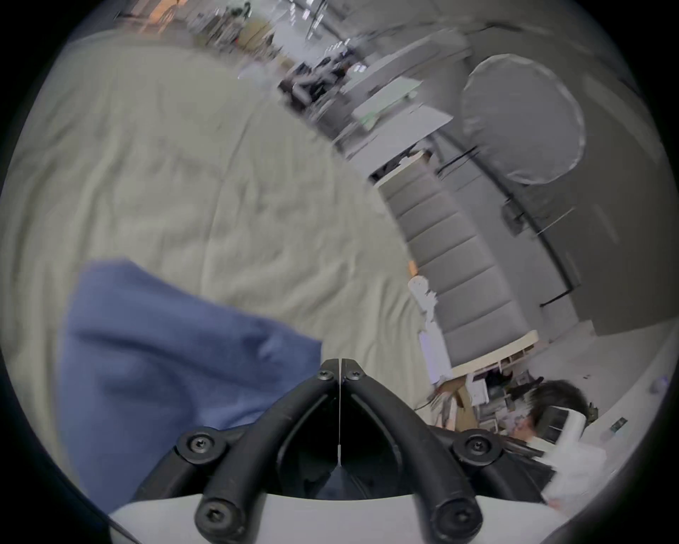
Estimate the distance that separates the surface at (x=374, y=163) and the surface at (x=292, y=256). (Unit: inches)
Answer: 113.6in
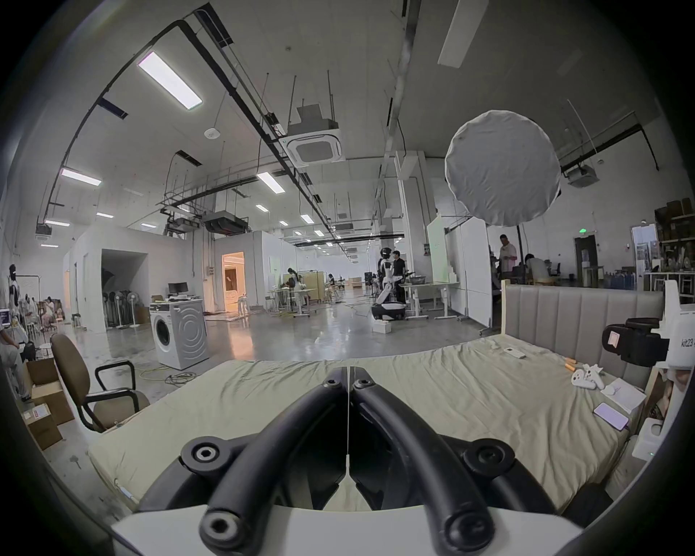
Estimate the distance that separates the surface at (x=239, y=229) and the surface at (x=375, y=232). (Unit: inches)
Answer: 207.0in
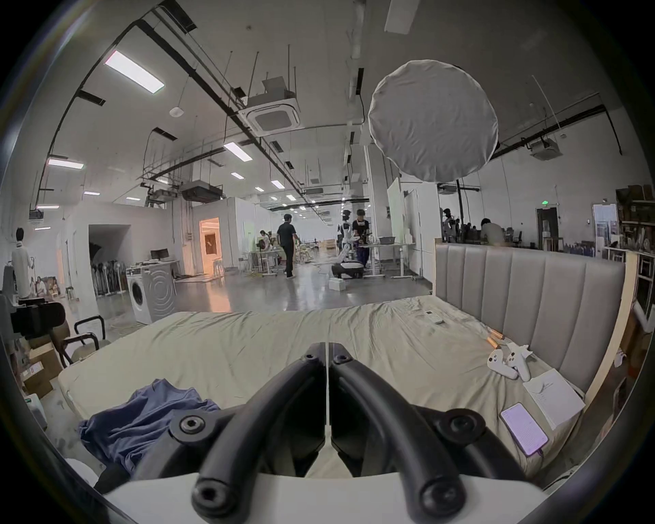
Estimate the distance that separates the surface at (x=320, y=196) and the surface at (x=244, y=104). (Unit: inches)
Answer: 185.6in
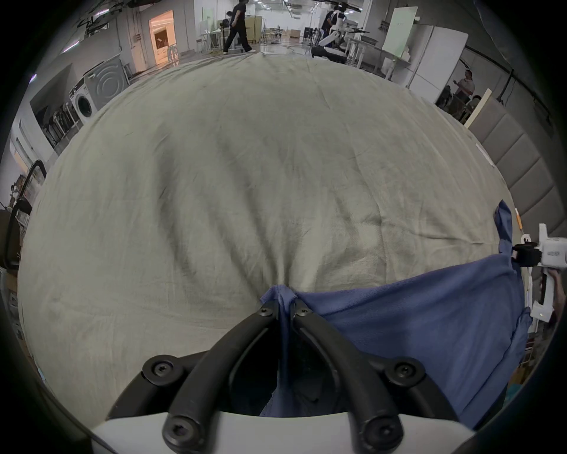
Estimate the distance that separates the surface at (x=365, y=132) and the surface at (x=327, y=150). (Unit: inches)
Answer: 3.4in
